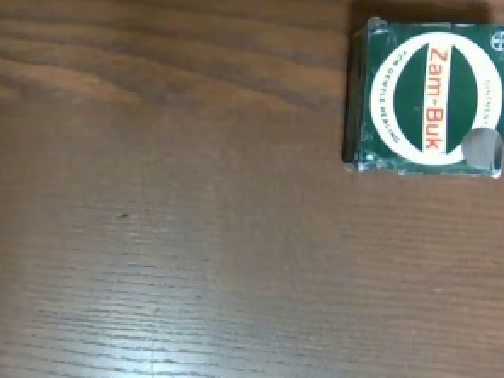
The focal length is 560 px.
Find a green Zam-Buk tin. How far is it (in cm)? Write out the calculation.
Position in the image: (429, 91)
Edge pixels: (426, 172), (432, 24)
Span in pixels = sqrt((432 - 426)**2 + (172 - 24)**2) = 148 px
Actual span ~ 6.2 cm
Depth = focal length * actual span / span in pixels = 560 * 6.2 / 148 = 23.5 cm
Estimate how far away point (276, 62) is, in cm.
25.9
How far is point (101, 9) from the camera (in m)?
0.261
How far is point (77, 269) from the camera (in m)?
0.275
